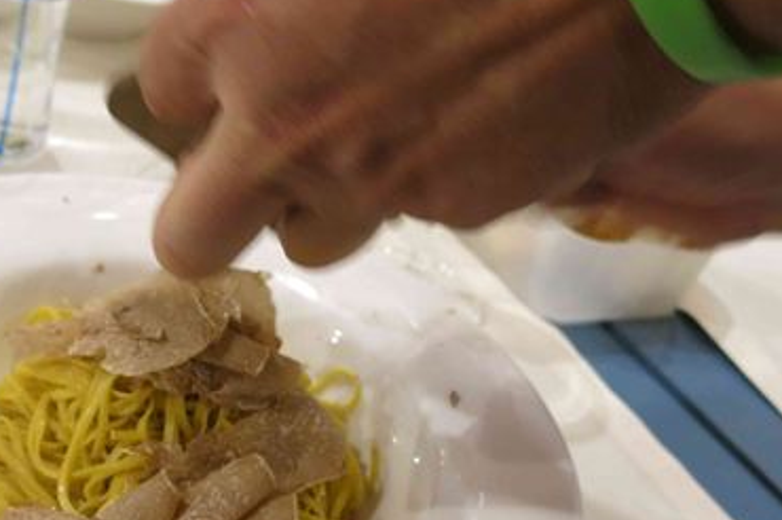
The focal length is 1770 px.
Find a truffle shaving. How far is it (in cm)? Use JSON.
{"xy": [277, 442], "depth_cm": 55.5}
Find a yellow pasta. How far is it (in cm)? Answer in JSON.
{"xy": [104, 455], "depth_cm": 58.3}
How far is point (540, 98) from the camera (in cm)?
40.8
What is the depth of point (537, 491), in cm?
53.5
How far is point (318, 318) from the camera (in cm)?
62.0
